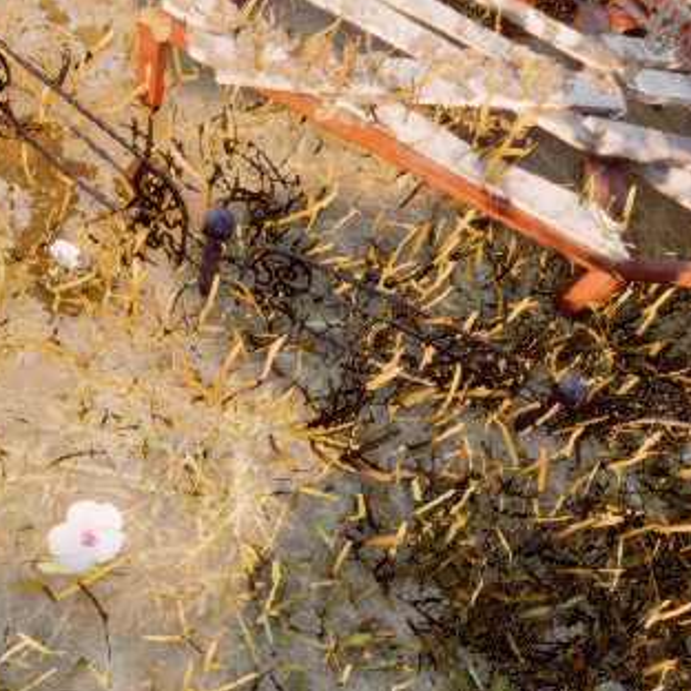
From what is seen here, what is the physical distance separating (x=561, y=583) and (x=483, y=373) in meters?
1.12

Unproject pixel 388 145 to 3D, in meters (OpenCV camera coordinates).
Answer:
(0.26, -1.20, 4.16)

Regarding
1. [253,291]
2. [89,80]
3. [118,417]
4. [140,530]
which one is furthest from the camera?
[89,80]

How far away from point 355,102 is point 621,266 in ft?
6.16

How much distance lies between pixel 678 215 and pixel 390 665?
4.37 meters

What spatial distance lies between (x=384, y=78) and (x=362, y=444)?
7.29ft

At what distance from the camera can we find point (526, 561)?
3.66m

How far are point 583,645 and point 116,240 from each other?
310 cm

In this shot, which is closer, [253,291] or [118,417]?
[118,417]

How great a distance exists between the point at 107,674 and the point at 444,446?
6.46ft

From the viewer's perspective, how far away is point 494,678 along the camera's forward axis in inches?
129

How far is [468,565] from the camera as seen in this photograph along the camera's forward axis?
3463 mm

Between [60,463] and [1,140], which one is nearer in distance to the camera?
[60,463]

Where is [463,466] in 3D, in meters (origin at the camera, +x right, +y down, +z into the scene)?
(0.63, 0.63, 3.75)

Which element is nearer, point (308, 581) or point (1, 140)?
point (308, 581)

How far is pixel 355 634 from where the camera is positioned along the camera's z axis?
2.92 metres

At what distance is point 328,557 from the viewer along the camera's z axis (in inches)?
126

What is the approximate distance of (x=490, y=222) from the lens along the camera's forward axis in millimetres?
4697

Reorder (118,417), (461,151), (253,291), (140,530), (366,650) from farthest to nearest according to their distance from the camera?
1. (461,151)
2. (253,291)
3. (118,417)
4. (140,530)
5. (366,650)

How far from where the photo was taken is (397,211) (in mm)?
4736

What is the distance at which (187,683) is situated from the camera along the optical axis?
279cm

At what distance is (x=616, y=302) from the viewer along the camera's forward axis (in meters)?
4.45

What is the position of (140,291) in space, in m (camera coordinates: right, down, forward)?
(-1.12, -0.31, 3.91)
